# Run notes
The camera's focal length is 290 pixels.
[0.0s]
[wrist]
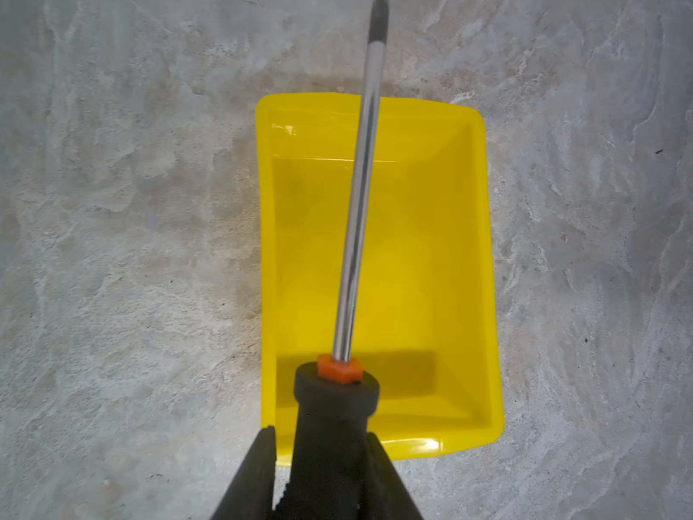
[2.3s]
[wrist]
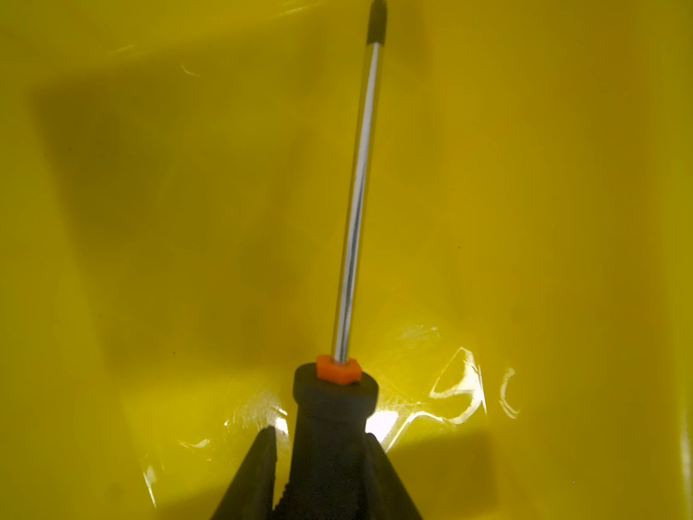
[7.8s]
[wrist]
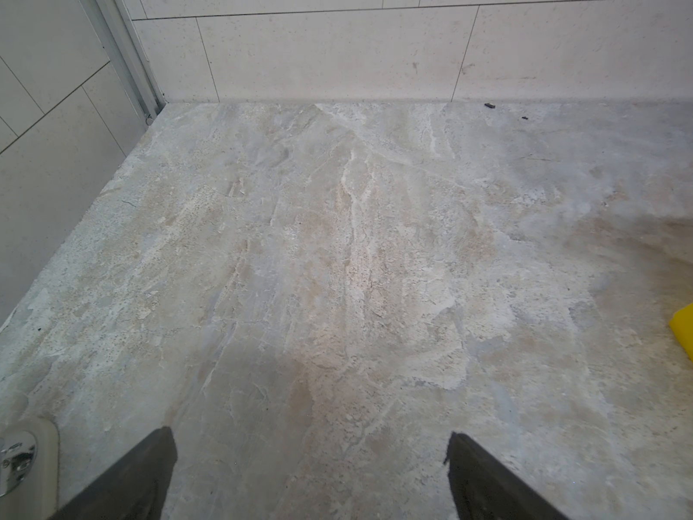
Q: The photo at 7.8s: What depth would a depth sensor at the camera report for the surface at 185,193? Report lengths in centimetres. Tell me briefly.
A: The surface at 185,193 sits about 26.1 cm away.
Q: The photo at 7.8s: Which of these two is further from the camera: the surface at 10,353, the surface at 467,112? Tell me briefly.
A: I'd go with the surface at 467,112.
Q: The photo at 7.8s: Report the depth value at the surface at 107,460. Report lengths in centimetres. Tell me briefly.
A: It's about 14.0 cm away.
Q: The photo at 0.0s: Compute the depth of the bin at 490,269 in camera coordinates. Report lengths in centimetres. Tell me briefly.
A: It's roughly 24.2 cm from the lens.
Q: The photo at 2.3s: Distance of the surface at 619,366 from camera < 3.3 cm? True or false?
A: false
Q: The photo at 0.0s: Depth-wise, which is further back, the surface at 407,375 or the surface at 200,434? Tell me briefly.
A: The surface at 407,375 is further away.
